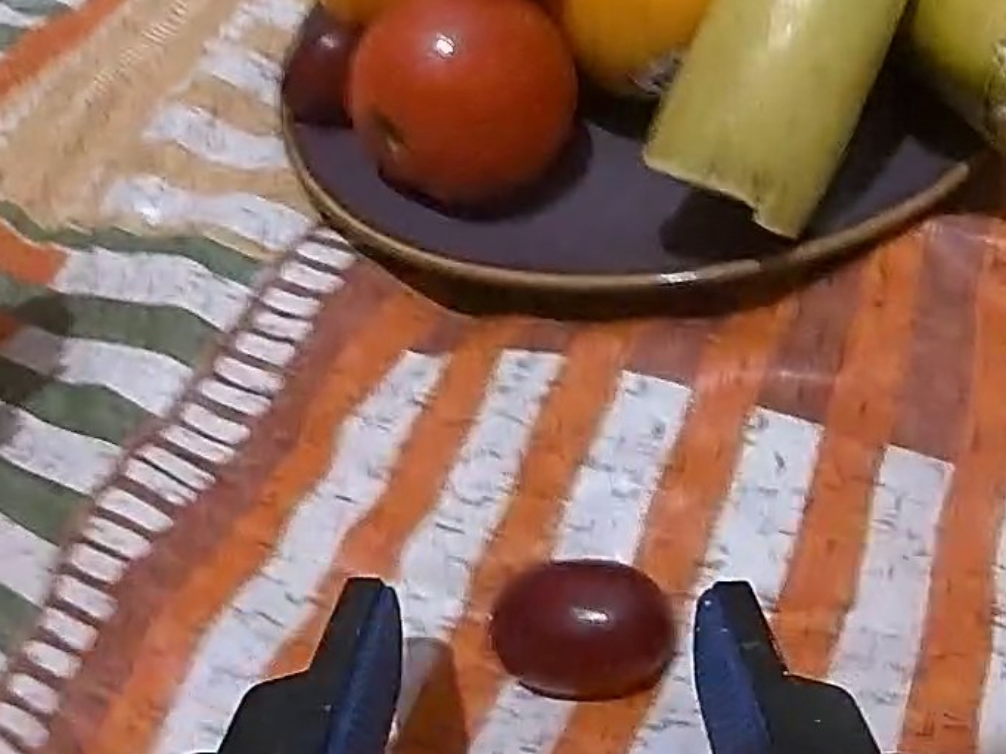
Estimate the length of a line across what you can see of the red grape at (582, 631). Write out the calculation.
Physical size: about 2.1 cm
Opposite edges: (582, 559), (582, 703)
Size in the image = 703 - 559 = 144 px
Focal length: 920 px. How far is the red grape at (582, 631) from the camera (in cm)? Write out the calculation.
Distance from the camera = focal length * physical size / size in the image = 920 * 2.1 / 144 = 13.4 cm
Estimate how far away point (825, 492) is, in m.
0.146
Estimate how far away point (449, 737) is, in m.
0.133
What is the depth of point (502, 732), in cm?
13.2
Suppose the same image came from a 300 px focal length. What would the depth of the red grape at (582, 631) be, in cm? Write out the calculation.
Distance from the camera = focal length * physical size / size in the image = 300 * 2.1 / 144 = 4.4 cm
